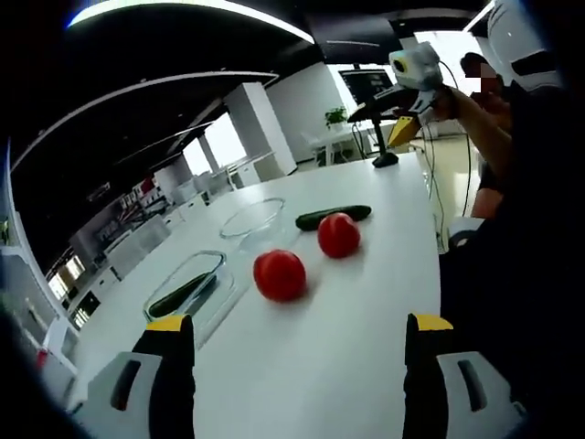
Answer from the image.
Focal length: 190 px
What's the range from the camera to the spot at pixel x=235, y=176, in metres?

2.928 m.

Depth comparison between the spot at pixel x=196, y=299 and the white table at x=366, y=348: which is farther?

The spot at pixel x=196, y=299.

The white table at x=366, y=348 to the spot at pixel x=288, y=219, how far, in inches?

14.8 in.

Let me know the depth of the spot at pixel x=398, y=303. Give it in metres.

0.185 m.

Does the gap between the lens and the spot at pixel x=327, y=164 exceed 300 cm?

No.

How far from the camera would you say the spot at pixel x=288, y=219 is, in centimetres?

49.4 cm.

